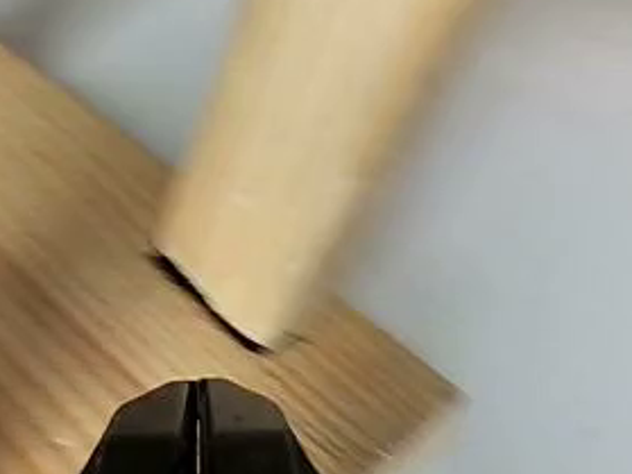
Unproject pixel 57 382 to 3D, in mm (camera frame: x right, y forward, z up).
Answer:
(-58, 146, -32)

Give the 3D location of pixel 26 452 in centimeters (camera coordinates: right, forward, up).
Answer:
(-6.0, 13.1, -4.4)

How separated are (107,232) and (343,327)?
7.0 cm

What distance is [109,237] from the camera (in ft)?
0.612

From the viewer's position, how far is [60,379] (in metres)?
0.147

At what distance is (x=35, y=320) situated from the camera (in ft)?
0.519

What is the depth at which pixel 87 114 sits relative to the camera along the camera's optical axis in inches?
9.15

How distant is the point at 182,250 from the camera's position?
17.7cm

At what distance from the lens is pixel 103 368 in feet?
0.501

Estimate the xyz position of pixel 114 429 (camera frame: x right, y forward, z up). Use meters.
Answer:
(-0.023, 0.074, -0.022)

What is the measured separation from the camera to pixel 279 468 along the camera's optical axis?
0.068 m

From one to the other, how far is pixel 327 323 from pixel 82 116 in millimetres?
113

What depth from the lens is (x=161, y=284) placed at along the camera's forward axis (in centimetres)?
17.7

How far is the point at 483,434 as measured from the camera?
0.171 meters
